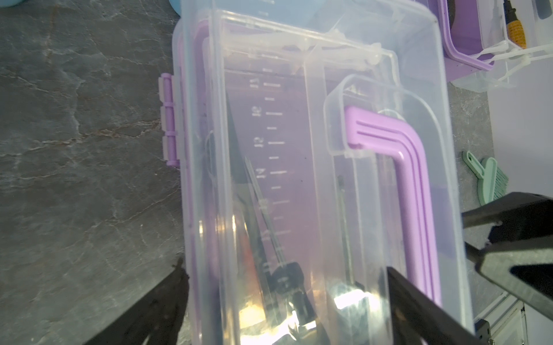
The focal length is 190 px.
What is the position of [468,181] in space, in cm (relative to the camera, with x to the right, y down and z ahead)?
(40.0, 2.2, 40.5)

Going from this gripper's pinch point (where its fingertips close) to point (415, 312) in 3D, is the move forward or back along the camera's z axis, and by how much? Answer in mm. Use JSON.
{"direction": "back", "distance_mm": 25}

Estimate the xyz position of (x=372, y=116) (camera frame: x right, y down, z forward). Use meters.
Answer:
(0.045, -0.024, 0.092)

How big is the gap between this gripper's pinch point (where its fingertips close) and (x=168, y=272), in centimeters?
11.7

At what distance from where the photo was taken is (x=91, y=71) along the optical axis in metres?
0.149

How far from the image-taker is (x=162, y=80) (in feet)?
0.360

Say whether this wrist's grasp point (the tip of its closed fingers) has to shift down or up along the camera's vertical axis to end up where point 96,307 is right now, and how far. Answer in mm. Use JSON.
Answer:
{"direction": "down", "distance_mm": 44}

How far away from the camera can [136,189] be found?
6.15 inches

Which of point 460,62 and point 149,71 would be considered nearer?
point 149,71

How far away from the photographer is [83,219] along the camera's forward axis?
14.1cm

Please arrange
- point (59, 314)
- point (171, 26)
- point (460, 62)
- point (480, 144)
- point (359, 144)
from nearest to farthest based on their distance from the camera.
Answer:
point (359, 144)
point (59, 314)
point (171, 26)
point (460, 62)
point (480, 144)

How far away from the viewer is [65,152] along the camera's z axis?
0.140 meters

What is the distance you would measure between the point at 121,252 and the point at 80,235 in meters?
0.029

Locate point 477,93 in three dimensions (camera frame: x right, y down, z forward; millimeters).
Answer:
(472, -170, 456)

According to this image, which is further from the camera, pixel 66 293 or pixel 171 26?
pixel 171 26

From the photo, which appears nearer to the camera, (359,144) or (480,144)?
(359,144)

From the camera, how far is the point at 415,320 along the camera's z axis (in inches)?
2.78

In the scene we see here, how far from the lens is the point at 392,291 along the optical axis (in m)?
0.083

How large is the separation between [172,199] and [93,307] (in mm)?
86

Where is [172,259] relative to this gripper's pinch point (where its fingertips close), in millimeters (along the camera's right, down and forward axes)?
(-89, 21, 68)

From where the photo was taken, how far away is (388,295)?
0.086 metres

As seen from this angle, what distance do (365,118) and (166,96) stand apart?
0.106m

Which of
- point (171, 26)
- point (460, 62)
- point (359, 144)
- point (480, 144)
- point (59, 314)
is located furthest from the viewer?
point (480, 144)

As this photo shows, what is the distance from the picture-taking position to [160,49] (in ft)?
0.559

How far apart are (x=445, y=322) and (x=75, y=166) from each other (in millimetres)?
223

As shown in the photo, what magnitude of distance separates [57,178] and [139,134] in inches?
2.29

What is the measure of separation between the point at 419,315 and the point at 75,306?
209mm
